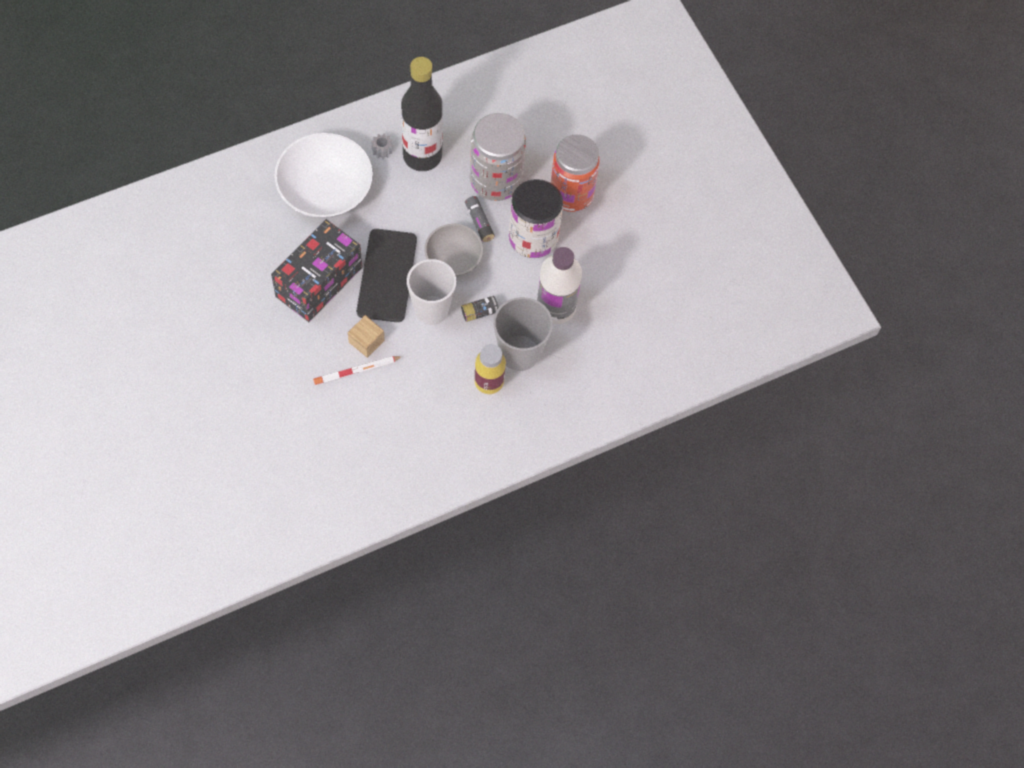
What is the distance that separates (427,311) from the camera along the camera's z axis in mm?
2359

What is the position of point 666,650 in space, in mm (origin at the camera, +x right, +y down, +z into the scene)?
(277, 478, 2987)

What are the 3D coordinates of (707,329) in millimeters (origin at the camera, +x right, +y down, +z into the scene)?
(285, -79, 2428)

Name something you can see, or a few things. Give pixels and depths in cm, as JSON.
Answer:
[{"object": "can", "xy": [535, 218], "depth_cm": 236.5}, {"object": "phone", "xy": [386, 275], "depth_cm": 243.3}]

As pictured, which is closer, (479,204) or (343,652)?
(479,204)

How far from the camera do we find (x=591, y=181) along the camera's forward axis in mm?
2430

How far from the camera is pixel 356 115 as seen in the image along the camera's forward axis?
2.553 meters

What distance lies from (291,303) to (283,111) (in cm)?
112.8

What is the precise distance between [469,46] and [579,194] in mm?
1154

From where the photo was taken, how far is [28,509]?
2272 millimetres

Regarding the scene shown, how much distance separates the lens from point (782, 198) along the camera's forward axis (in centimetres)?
252.4

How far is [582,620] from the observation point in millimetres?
3003

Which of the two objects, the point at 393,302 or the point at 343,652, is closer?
the point at 393,302

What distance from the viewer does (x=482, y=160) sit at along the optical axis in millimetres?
2405

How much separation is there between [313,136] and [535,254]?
377mm

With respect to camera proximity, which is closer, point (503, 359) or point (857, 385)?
point (503, 359)

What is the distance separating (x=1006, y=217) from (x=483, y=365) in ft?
5.035

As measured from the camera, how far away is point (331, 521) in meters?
2.283
